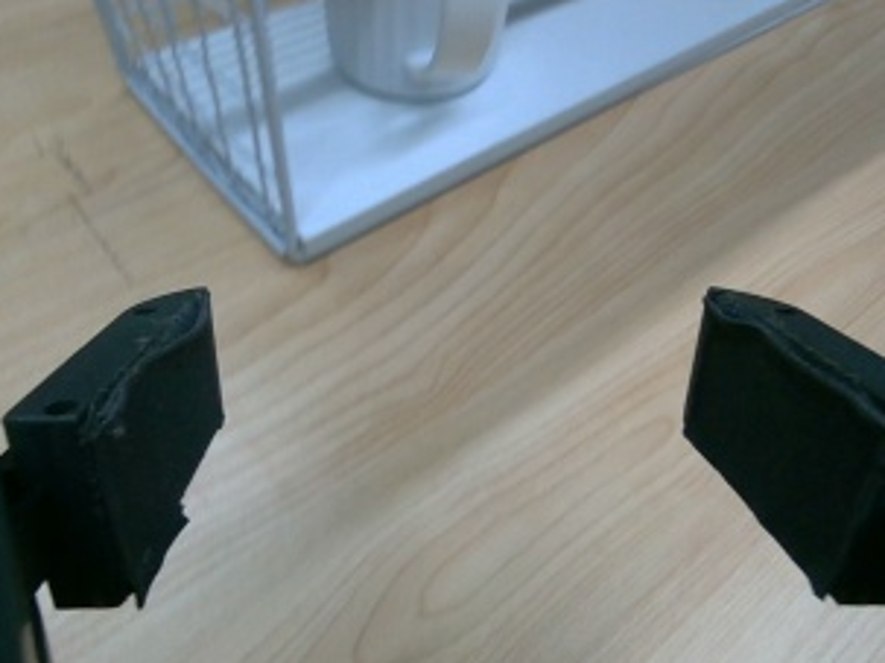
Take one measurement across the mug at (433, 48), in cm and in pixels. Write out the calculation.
Physical size ≈ 7.5 cm
Opposite edges: (331, 48), (497, 48)
Size in the image = 497 − 331 = 166 px
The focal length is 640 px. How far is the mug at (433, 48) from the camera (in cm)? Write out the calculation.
Distance from the camera = focal length × physical size ÷ size in the image = 640 × 7.5 ÷ 166 = 28.9 cm
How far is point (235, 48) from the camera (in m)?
0.308
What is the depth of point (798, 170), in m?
0.292
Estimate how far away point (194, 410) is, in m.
0.094
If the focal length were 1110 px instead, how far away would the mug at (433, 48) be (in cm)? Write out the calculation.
Distance from the camera = focal length × physical size ÷ size in the image = 1110 × 7.5 ÷ 166 = 50.2 cm
